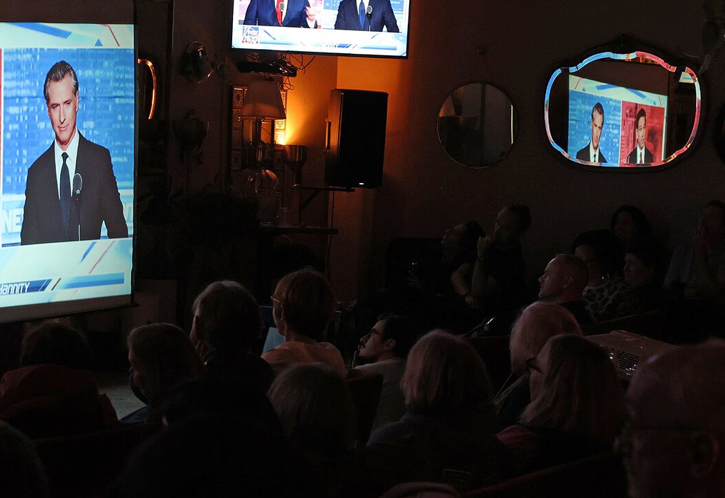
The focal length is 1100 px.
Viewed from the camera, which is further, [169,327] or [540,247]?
[540,247]

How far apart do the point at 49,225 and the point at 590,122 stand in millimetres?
4484

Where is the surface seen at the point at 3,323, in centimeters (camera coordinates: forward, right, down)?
(596, -198, 41)

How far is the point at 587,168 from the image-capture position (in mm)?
8765

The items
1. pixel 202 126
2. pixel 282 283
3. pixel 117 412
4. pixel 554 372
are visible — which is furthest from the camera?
pixel 202 126

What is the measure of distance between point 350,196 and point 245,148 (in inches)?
48.2

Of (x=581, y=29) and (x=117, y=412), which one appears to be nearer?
(x=117, y=412)

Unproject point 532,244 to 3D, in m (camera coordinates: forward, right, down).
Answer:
(8.95, 1.36, -0.03)

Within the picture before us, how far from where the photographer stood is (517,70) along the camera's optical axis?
8978mm

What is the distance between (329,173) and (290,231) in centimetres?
96

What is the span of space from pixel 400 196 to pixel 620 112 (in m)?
1.92

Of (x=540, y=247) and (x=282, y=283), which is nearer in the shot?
(x=282, y=283)

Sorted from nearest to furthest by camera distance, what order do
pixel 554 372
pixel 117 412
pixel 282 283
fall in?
1. pixel 554 372
2. pixel 282 283
3. pixel 117 412

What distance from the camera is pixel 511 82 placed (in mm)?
9004

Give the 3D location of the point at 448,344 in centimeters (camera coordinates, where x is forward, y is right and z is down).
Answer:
(286, 22, 25)

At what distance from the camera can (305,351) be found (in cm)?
390

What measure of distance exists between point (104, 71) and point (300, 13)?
2074 mm

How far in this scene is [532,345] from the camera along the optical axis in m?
3.68

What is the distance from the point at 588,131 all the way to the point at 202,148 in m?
3.01

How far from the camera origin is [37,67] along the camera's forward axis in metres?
6.05

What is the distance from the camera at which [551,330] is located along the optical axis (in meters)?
3.65

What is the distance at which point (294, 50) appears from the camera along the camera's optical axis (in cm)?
825

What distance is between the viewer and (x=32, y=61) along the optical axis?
6015 millimetres
